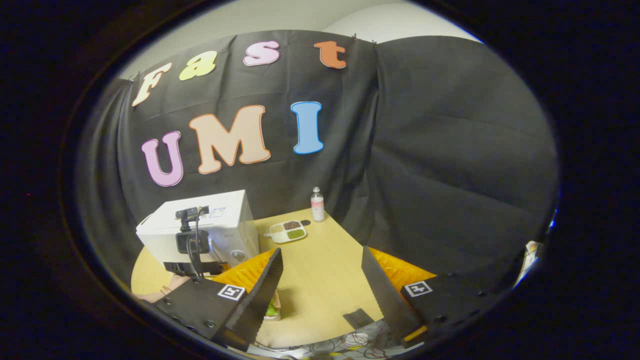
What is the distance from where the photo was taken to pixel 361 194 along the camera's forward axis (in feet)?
3.337

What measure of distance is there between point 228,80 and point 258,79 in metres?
0.152

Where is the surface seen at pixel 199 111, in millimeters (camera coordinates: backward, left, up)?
(-498, 565, 383)

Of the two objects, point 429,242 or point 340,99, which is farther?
point 340,99

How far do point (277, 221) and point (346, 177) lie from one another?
492 mm

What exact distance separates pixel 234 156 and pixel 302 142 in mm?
342

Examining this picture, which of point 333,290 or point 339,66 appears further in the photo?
point 339,66

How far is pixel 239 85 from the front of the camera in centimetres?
53.4

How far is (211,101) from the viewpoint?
50.8 centimetres

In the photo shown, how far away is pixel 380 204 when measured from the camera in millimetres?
968

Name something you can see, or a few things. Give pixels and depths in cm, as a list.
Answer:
- small bottle (317, 204): 74.0 cm
- wooden table (325, 260): 52.1 cm

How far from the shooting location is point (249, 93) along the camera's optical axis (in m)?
0.570

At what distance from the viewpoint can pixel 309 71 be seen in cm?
63.6

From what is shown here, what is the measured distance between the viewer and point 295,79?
628 mm

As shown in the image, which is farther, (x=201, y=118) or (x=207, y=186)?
(x=207, y=186)

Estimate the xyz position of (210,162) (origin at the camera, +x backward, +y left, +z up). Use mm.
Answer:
(-608, 517, 115)

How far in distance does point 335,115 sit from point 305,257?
77.6cm

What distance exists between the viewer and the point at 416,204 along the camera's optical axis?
27.11 inches
